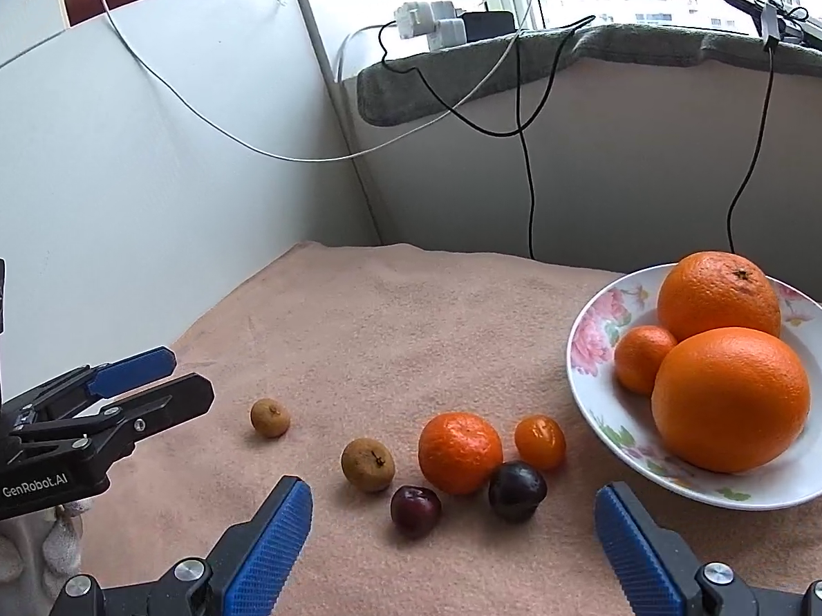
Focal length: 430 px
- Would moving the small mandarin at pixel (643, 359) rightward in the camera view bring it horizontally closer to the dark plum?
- no
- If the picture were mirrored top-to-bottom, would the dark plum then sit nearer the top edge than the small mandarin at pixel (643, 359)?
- yes
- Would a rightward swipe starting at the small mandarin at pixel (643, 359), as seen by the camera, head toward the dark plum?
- no
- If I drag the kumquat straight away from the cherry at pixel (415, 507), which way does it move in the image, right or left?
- right
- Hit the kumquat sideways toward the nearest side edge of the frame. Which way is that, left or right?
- right
